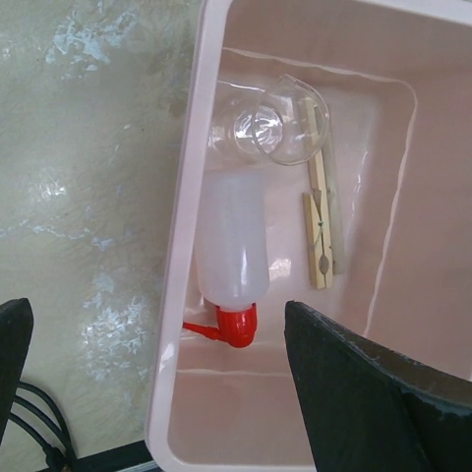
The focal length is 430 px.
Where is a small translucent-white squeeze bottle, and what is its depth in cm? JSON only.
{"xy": [231, 250], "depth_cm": 33.2}
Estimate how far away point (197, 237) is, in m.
0.340
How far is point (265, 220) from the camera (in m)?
0.374
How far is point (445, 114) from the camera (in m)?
0.346
